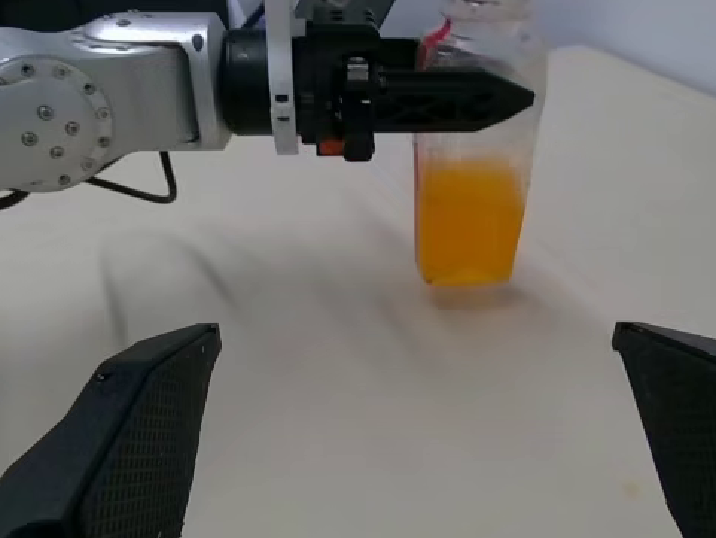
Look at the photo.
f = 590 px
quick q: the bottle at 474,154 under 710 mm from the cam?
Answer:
Yes.
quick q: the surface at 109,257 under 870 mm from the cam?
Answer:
Yes.
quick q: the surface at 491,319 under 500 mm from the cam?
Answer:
Yes.
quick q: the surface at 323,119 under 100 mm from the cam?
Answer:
No.
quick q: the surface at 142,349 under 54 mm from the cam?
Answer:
No.
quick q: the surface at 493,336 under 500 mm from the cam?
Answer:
Yes.
